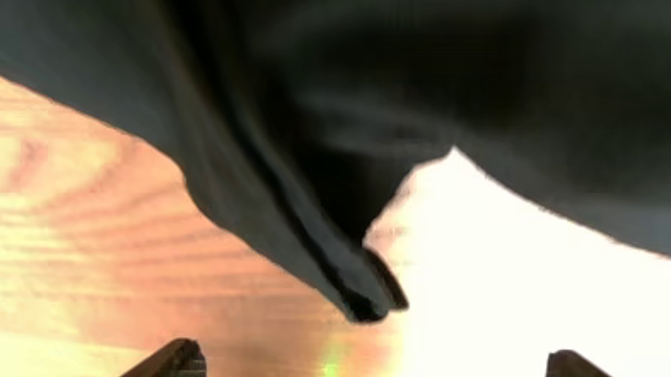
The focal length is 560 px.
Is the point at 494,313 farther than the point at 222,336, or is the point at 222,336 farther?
the point at 222,336

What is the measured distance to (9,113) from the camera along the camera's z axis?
16.0cm

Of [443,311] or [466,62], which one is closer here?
[466,62]

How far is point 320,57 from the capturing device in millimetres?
127

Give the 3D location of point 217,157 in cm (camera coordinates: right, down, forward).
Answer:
(-3.1, -0.8, 14.9)

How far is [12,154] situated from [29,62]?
0.130 feet

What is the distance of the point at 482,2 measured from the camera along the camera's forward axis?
0.111 metres

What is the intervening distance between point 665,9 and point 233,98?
96 mm

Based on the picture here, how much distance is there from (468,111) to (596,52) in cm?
3.0

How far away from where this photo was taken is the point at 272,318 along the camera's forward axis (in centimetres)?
21.1

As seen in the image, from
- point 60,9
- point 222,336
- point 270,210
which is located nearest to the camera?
point 60,9

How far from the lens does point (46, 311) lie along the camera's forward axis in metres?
0.243

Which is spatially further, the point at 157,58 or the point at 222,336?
the point at 222,336

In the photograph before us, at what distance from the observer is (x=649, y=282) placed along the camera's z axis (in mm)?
157

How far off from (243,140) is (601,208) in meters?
0.094

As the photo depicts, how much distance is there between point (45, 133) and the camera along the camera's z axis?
16.3 cm

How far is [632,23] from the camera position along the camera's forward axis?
107mm

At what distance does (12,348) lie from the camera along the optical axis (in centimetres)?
27.7

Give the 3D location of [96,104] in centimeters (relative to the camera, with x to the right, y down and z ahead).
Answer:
(-6.3, -2.2, 15.0)

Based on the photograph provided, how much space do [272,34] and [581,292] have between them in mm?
119

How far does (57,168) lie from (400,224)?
0.105 meters

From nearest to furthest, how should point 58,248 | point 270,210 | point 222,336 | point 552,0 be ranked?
point 552,0, point 270,210, point 58,248, point 222,336

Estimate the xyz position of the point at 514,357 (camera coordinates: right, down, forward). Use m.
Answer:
(0.066, 0.062, 0.199)
